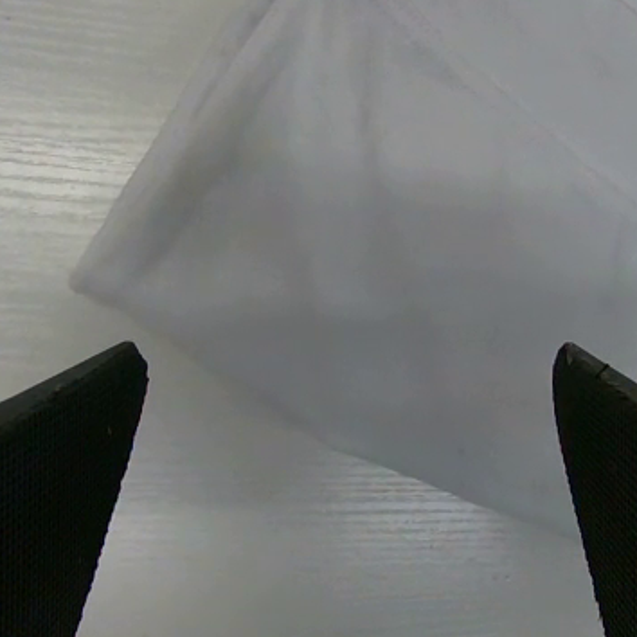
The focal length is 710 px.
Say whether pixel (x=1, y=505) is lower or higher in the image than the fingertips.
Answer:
Pixel (x=1, y=505) is lower in the image.
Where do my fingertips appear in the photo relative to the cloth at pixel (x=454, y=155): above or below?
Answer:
The fingertips appear below the cloth at pixel (x=454, y=155) in the photo.
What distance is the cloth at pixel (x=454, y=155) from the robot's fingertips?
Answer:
It's 12.8 centimetres.
